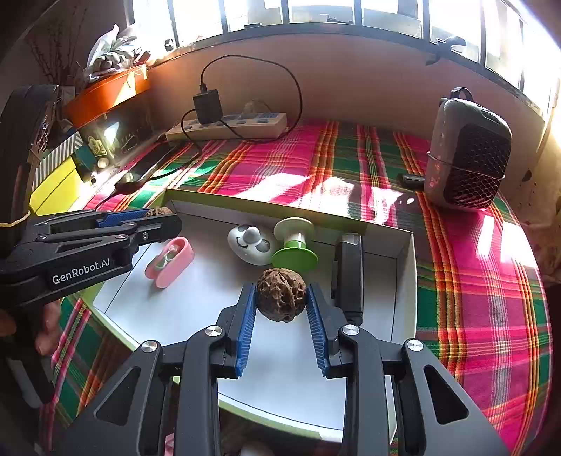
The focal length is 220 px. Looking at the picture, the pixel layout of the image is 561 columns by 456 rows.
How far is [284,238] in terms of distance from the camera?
16.5cm

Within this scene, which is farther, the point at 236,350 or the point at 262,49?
the point at 262,49

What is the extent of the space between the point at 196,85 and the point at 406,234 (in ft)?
1.75

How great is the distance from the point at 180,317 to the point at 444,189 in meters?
0.28

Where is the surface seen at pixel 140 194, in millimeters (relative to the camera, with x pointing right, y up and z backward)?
(-211, 63, -275)

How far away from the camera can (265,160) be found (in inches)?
11.61

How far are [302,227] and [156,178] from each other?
266mm

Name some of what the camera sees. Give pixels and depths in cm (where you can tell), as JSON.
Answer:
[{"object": "green-and-white spool", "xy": [294, 245], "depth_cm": 15.4}, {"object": "small heater", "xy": [467, 153]}]

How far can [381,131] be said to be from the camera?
1.184 ft

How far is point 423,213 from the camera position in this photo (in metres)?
0.20

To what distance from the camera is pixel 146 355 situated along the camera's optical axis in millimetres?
56

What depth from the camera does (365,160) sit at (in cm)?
28.3

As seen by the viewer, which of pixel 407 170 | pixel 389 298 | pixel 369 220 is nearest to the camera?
pixel 389 298

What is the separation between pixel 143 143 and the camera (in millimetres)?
451

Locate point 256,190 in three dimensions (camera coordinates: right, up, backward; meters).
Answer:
(-0.026, 0.052, -0.246)

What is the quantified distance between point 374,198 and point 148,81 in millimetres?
585

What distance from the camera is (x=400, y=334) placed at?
112 mm

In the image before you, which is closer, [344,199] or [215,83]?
[344,199]
